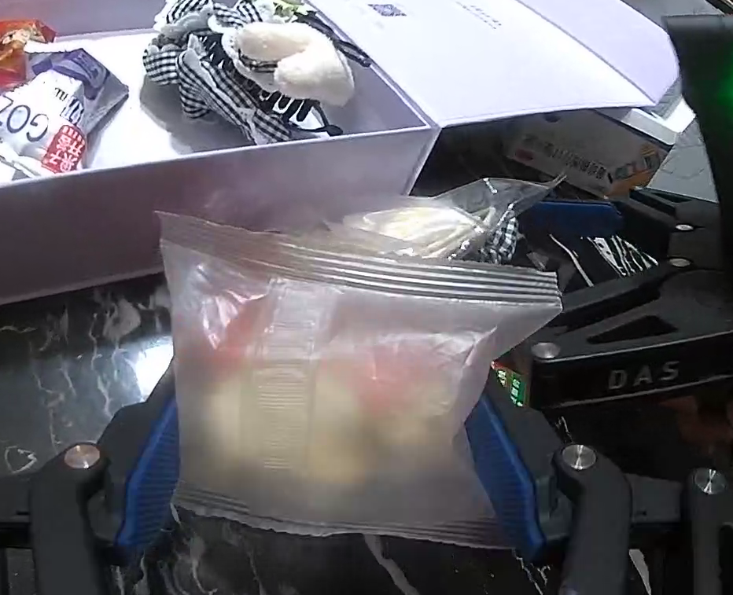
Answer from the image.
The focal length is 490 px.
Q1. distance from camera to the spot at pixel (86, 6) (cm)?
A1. 23.8cm

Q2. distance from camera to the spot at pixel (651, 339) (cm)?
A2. 11.4cm

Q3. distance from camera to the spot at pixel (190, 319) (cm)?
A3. 9.6cm

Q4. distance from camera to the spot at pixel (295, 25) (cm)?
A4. 19.7cm

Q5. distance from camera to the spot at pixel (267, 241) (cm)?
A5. 10.0cm

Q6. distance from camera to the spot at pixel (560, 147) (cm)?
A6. 30.5cm

